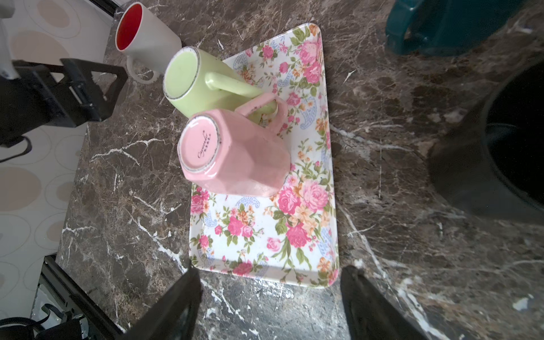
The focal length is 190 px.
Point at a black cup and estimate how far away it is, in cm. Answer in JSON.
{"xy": [486, 159], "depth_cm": 9.6}
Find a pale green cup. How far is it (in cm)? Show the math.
Pixel: (203, 85)
Edges: (187, 117), (225, 64)
Span in pixels = sqrt((225 - 187)**2 + (117 - 64)**2) = 65 px
Physical span ~ 6.9 cm
Depth = focal length * physical span / span in pixels = 190 * 6.9 / 65 = 20.2 cm
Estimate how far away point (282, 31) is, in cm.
28.2
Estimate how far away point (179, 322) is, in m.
0.077
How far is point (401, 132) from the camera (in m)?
0.196
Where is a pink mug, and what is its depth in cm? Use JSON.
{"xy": [235, 157], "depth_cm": 15.6}
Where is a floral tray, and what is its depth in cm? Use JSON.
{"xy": [271, 238], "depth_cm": 24.1}
